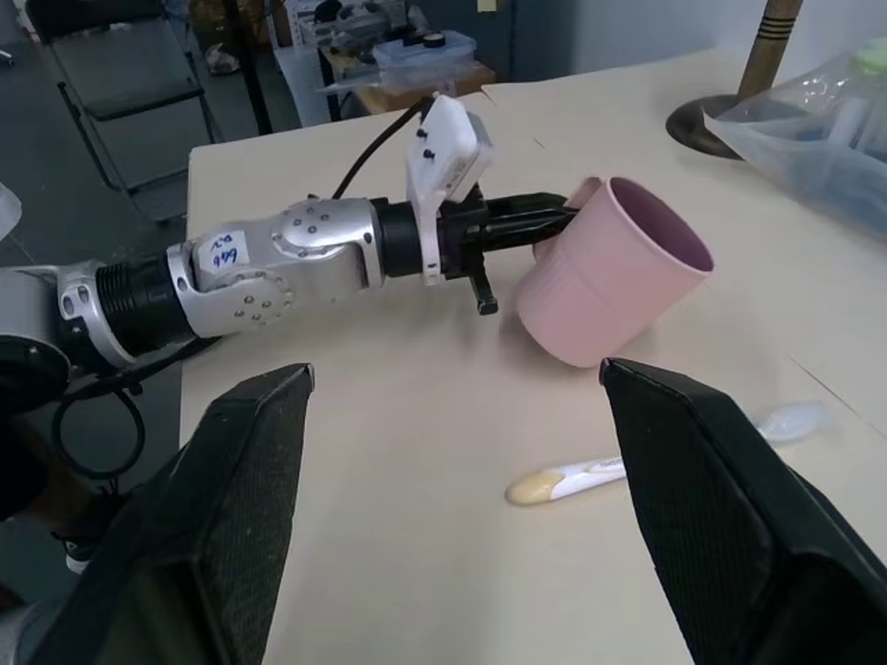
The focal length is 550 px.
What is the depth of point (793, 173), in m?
0.51
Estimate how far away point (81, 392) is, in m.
0.32
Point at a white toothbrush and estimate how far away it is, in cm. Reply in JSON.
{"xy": [796, 421], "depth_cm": 32.5}
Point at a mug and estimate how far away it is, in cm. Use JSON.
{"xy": [627, 259], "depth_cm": 28.8}
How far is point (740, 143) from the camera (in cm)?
53.4
